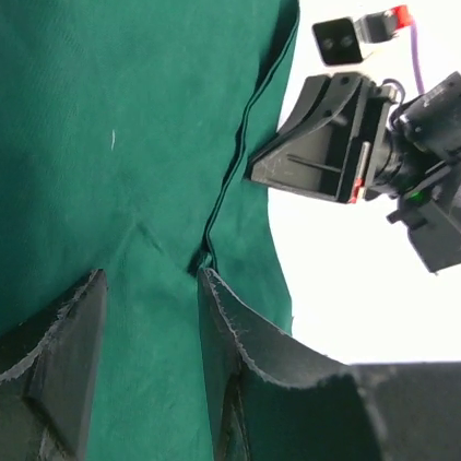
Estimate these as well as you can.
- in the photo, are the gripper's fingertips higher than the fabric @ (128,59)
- No
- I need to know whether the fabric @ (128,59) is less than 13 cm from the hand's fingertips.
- Yes
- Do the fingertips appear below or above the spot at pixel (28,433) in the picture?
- Above
